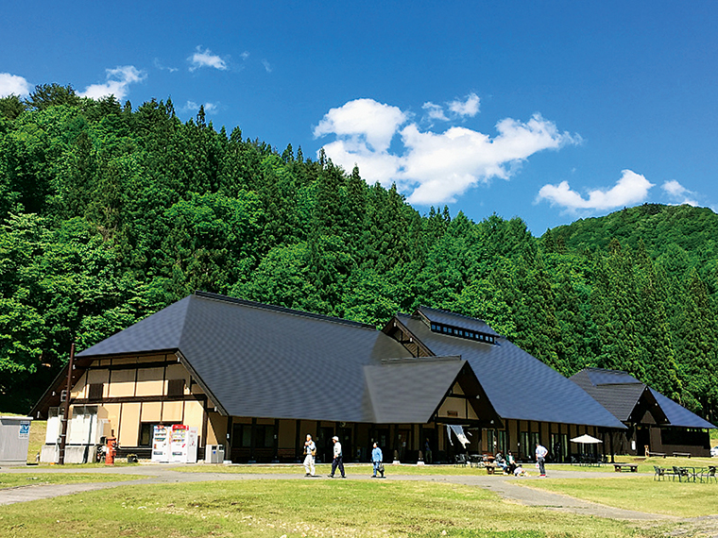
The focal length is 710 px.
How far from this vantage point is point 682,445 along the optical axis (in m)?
67.4

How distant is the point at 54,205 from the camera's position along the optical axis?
68.9m

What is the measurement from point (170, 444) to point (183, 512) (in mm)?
20253

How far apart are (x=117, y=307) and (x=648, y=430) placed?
48.2 meters

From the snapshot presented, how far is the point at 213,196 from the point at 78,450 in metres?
40.1

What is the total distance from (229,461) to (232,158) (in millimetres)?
49101

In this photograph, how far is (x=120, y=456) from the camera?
1471 inches

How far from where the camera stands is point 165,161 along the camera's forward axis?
245 ft

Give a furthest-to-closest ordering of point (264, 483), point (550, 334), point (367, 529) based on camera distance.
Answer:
point (550, 334)
point (264, 483)
point (367, 529)

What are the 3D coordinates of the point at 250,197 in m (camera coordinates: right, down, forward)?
(-11.32, -7.46, 74.06)

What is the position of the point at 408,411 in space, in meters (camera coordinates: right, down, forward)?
(2.84, 8.13, 40.47)

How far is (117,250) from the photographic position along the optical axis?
63.7m

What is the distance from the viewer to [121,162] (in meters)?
75.6

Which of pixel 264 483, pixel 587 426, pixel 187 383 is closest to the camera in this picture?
pixel 264 483

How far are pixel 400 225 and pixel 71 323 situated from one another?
3562cm

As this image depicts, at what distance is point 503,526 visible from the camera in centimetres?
1466

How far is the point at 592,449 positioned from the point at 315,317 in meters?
24.9

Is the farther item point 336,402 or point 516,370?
point 516,370

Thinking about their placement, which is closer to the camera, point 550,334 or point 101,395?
point 101,395

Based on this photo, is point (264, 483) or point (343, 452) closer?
point (264, 483)

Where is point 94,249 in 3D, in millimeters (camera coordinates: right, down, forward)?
(-21831, -1601, 58531)

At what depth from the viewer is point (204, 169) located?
7419 cm

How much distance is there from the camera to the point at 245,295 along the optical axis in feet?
213
